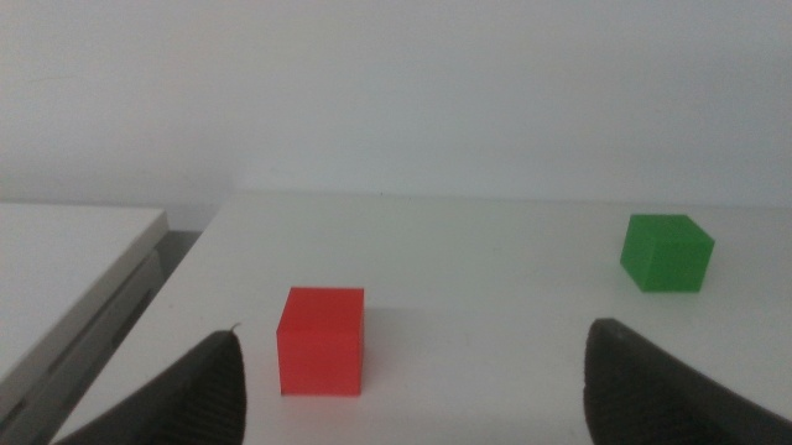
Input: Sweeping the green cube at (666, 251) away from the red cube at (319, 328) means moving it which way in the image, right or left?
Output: Right
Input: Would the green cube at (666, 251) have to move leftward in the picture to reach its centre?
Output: Yes
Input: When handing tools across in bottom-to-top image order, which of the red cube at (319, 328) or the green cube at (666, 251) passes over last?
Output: The green cube
